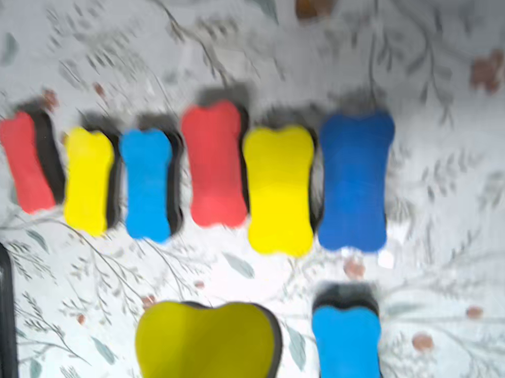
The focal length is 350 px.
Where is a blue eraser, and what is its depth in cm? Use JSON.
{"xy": [356, 141], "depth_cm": 17.6}
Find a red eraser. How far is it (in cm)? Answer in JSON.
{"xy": [212, 126], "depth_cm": 20.3}
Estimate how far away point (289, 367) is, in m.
0.25
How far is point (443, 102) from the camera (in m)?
0.18
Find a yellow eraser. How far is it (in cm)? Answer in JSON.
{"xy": [277, 151], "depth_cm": 19.4}
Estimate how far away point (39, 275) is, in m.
0.32
